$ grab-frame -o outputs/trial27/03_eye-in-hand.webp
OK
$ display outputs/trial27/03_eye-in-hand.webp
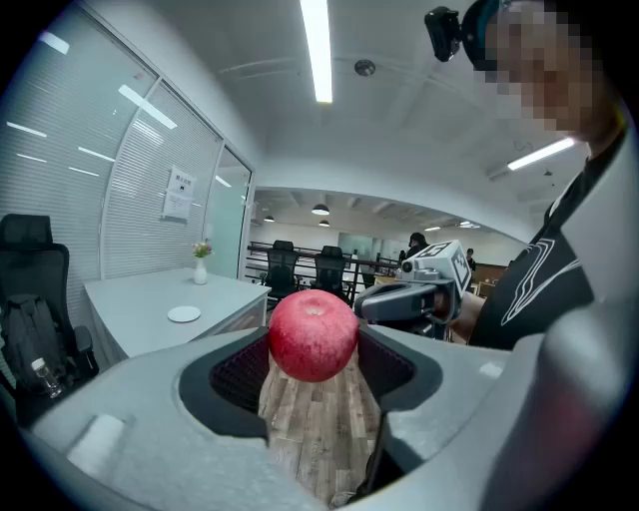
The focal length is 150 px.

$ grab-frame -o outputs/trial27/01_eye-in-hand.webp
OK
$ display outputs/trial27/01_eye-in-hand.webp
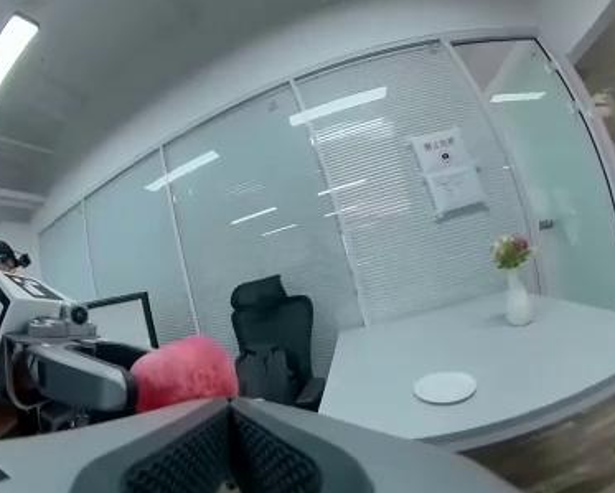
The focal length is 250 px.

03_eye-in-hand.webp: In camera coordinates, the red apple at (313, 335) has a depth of eight centimetres.
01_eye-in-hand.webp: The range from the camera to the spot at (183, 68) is one hundred eighty-six centimetres.
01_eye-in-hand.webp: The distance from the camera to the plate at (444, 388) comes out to fifty-eight centimetres.
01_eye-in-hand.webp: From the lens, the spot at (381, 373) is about seventy-eight centimetres away.
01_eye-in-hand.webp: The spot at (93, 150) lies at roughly one hundred ninety-nine centimetres from the camera.
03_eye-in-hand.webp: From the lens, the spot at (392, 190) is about two hundred fifty-four centimetres away.
